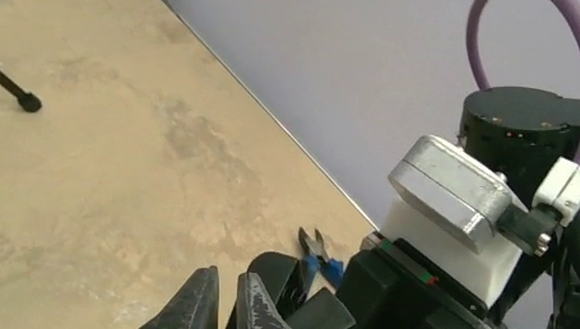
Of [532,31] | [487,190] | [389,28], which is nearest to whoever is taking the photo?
[487,190]

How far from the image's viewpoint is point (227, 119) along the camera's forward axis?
674mm

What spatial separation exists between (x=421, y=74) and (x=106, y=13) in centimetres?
39.1

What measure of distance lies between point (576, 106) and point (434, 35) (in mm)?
397

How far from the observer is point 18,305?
0.386 meters

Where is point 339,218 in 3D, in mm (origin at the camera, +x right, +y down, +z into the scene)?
(60, 67, 680)

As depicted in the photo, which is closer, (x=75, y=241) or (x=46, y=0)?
(x=75, y=241)

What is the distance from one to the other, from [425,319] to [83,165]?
0.370m

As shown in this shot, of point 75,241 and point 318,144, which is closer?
point 75,241

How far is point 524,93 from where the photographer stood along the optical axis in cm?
30.0

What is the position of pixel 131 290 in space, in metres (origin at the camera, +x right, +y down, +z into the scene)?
(-0.133, 0.105, 0.448)

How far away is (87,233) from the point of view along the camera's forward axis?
18.02 inches

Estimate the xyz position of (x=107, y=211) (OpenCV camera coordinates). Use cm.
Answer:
(-16.5, 4.2, 48.6)

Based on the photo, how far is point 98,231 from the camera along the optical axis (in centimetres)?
46.6

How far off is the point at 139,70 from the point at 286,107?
0.750 ft

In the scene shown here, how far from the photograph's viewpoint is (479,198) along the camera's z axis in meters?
0.206

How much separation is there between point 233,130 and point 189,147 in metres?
0.081

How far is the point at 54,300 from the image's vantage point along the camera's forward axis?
404 mm

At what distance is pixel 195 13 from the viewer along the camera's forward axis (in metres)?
0.820

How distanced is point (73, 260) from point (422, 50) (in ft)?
1.514

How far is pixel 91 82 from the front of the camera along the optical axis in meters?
0.578

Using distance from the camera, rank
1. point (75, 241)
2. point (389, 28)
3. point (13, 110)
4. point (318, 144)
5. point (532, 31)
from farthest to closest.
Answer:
point (318, 144), point (389, 28), point (532, 31), point (13, 110), point (75, 241)

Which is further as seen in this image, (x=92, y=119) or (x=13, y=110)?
(x=92, y=119)
